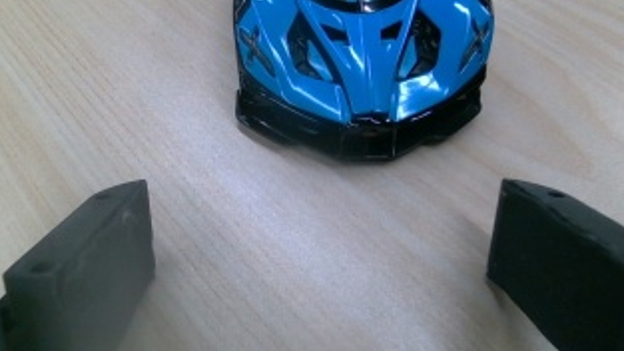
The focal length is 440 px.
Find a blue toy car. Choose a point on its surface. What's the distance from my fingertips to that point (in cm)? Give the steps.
Where the fingertips would meet: pixel (316, 204), depth: about 11.2 cm
Blue toy car: pixel (363, 14), depth: about 11.2 cm
Ahead = object depth - fingertip depth = 11.2 - 11.2 = 0.0 cm
Right of the fingertips: about 1.2 cm
Down from the fingertips: about -4.9 cm
Distance = sqrt(ahead^2 + right^2 + down^2) = sqrt(0.0^2 + 1.2^2 + (-4.9)^2) = 5.0 cm
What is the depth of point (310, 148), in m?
0.12
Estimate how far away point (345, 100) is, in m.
0.10
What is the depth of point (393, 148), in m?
0.11
